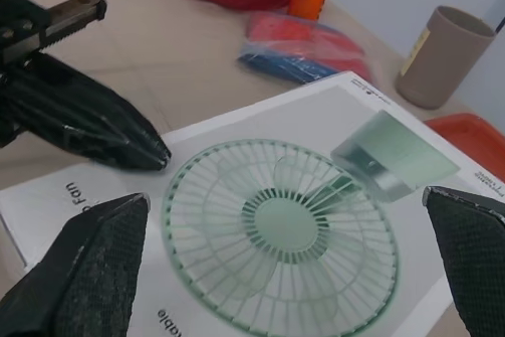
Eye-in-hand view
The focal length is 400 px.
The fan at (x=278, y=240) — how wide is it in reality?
10.8 cm or so.
